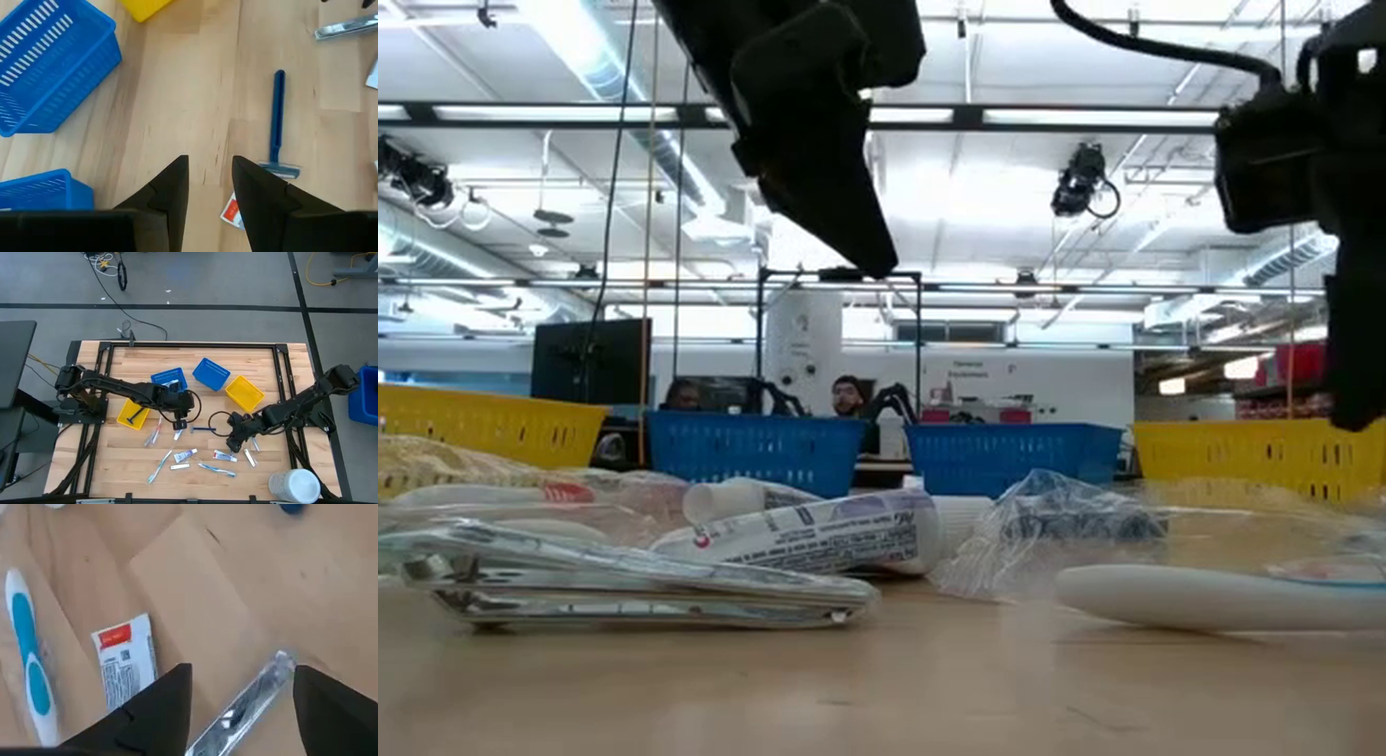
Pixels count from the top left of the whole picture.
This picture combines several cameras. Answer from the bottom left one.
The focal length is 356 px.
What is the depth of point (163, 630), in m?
0.180
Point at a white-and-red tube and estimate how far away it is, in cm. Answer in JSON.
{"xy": [123, 664], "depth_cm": 18.0}
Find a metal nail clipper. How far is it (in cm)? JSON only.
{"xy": [235, 712], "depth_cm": 16.3}
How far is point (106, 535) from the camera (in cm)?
19.3
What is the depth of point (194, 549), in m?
0.173
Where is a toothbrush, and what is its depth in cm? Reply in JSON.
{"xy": [28, 654], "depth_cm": 20.2}
